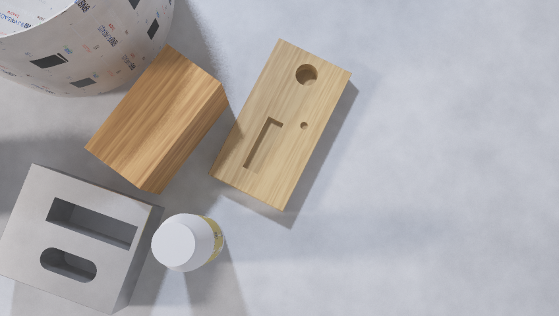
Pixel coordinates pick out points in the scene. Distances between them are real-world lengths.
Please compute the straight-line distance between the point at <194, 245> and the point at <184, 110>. 12.6 centimeters
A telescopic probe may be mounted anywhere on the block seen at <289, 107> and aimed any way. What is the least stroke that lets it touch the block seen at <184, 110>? 1.6 centimeters
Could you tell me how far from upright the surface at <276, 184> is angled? 90 deg
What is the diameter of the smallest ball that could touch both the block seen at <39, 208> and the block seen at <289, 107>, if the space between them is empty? 5.2 centimeters
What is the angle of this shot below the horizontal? 83 deg
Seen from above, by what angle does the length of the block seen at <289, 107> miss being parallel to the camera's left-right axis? 63 deg
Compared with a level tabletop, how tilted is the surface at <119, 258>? 0 deg
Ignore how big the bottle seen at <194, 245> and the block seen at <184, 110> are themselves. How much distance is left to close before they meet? 3.6 centimeters
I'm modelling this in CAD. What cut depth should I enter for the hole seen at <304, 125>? 0.4 centimeters
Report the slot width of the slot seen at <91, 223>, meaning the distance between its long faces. 2.1 centimeters
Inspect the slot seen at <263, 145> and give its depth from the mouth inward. 0.8 centimeters
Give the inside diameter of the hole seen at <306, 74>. 2.1 centimeters
